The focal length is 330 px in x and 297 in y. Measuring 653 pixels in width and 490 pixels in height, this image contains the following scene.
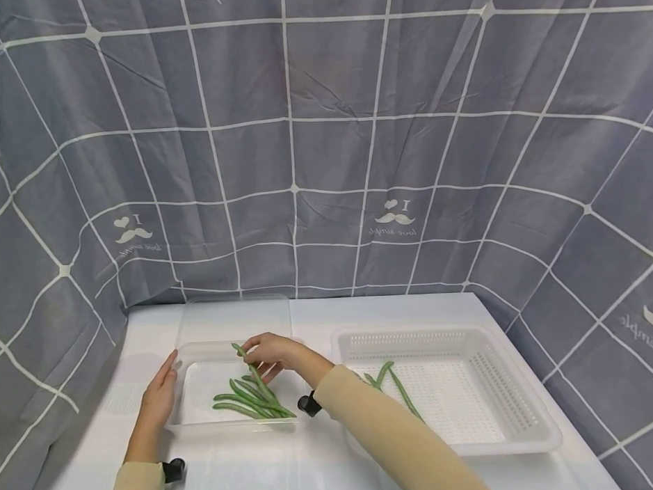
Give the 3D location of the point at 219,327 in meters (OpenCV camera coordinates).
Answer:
(-0.273, 0.235, 0.816)

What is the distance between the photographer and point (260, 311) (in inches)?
34.10

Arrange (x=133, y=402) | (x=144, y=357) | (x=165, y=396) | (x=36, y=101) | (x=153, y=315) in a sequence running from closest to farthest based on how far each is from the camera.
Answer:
(x=36, y=101) → (x=165, y=396) → (x=133, y=402) → (x=144, y=357) → (x=153, y=315)

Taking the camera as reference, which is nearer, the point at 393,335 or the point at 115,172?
the point at 115,172

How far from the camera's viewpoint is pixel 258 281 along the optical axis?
0.87 m

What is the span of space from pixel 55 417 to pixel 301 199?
0.63 metres

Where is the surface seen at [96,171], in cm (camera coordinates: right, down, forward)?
(-44.2, -15.8, 58.2)

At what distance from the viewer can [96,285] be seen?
636 mm

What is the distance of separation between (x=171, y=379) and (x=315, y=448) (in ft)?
1.02

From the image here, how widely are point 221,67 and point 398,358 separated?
0.74 m

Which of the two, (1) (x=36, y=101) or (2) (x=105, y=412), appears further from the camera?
(2) (x=105, y=412)

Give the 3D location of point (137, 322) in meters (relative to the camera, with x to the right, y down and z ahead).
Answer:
(-0.499, 0.228, 0.814)

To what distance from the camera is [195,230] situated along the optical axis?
70.0 cm

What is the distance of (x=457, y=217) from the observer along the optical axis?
0.80 meters

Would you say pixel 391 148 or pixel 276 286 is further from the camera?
pixel 276 286

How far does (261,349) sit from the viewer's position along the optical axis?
0.58 m

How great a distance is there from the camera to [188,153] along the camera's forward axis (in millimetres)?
607

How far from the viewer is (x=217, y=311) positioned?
86.1cm

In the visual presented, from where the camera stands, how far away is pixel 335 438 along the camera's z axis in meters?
0.64

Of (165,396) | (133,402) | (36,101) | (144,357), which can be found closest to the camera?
(36,101)

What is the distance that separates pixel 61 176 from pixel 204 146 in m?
0.25

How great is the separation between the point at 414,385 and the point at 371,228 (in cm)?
38.9

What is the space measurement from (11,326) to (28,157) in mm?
268
